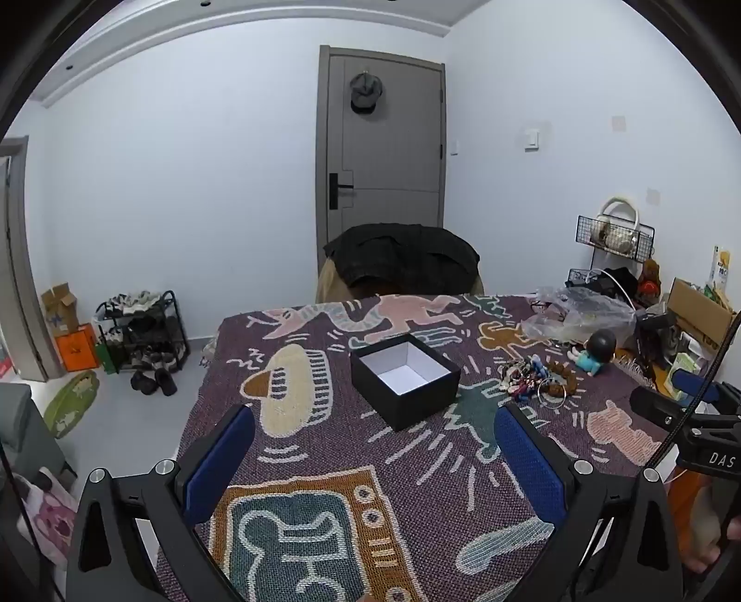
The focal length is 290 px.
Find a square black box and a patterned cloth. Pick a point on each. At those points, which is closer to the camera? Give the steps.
Square black box: at (402, 410), depth ≈ 32.1 cm
Patterned cloth: at (335, 506), depth ≈ 23.5 cm
Comparison: 23.5 < 32.1
Answer: patterned cloth
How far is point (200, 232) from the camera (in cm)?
148.7
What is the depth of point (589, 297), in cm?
51.8
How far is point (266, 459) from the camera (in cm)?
28.5
